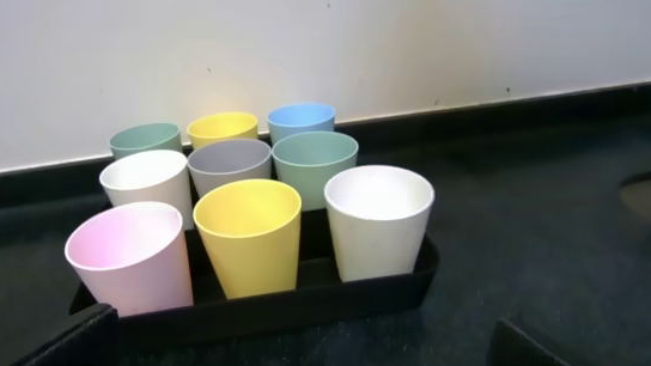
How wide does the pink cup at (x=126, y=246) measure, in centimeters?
About 6.8 cm
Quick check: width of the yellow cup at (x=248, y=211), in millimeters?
About 65 mm
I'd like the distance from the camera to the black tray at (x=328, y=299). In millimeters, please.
About 277 mm
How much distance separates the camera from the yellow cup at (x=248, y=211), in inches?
About 12.1 in
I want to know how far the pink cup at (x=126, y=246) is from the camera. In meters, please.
About 0.291 m
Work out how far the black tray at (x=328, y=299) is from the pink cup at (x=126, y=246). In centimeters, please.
About 15.5 cm
